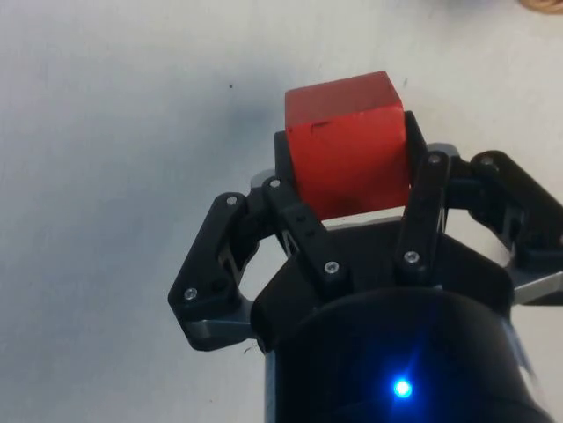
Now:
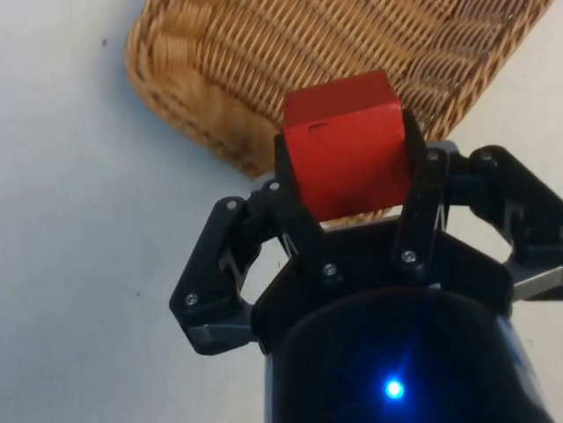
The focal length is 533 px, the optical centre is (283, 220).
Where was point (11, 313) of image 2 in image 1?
[82, 85]
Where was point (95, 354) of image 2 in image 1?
[169, 161]
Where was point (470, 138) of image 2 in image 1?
out of view
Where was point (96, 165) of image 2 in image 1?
out of view
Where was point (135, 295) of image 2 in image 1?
[229, 93]
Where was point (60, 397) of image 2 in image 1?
[120, 207]
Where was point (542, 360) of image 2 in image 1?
out of view
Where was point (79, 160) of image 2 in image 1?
out of view
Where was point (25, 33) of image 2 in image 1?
out of view
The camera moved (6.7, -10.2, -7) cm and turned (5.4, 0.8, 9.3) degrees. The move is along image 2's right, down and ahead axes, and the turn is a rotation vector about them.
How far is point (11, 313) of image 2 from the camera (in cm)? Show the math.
Same point in image 1: (82, 85)
Lens distortion: small
With the camera's turn undone = (82, 85) rotated by (-5.4, -0.8, -9.3) degrees = (62, 171)
Disparity in y = 171 − 313 = -142 px
Pixels from centre = 171 − 220 = -49 px
Depth = (focal length × move down − pixels from centre × move ahead) / disparity = (533 × (-10.2) − (-49) × (-7)) / (-142) = (-5436.6 − 343) / (-142) = -5779.6 / (-142) = 40.7 cm
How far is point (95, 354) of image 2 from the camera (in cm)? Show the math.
Same point in image 1: (169, 161)
Lens distortion: small
With the camera's turn undone = (169, 161) rotated by (-5.4, -0.8, -9.3) degrees = (158, 231)
Disparity in y = 231 − 354 = -123 px
Pixels from centre = 231 − 220 = 11 px
Depth = (focal length × move down − pixels from centre × move ahead) / disparity = (533 × (-10.2) − 11 × (-7)) / (-123) = (-5436.6 − (-77)) / (-123) = -5359.6 / (-123) = 43.6 cm
